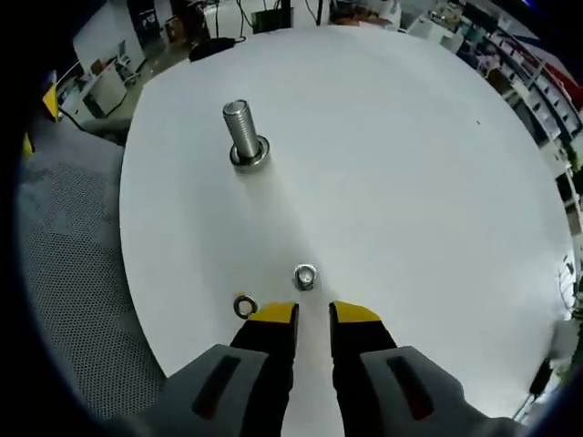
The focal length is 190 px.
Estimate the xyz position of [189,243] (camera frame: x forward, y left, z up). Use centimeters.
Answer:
(14.8, 10.3, -2.1)

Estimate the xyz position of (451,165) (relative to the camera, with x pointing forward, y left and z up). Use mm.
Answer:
(187, -187, 69)

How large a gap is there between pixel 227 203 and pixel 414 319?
0.195 metres

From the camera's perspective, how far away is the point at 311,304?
0.137 metres

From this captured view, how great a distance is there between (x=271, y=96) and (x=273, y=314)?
243 millimetres

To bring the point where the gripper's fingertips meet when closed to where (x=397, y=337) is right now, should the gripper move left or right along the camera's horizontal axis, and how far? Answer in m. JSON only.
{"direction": "right", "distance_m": 0.068}

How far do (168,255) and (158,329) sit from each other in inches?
2.96

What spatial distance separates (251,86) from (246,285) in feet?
0.844

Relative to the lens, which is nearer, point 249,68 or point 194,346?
point 194,346

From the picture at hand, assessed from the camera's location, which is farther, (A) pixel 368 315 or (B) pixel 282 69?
(B) pixel 282 69

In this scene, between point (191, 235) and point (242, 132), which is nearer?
point (242, 132)

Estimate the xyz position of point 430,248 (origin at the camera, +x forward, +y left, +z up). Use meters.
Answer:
(0.153, -0.118, -0.028)

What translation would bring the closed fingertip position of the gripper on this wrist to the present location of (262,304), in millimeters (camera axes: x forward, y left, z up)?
(8, 43, -10)

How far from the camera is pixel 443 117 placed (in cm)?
21.9

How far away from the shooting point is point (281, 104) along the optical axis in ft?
0.671

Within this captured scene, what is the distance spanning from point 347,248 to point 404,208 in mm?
69

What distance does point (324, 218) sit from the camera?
0.159 metres

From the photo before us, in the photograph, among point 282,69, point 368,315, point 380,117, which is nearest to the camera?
point 368,315

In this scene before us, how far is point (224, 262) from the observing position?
145 mm

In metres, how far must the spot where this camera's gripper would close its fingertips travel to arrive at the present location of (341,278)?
0.026

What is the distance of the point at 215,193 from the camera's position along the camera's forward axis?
16.4 cm

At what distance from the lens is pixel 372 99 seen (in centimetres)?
21.5

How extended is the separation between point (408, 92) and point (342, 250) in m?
0.287

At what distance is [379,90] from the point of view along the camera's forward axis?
0.740ft

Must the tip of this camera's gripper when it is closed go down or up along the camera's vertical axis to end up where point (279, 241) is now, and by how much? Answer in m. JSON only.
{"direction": "up", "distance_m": 0.038}

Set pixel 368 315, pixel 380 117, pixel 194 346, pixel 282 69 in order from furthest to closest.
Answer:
pixel 282 69, pixel 380 117, pixel 194 346, pixel 368 315

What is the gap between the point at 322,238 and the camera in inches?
6.05
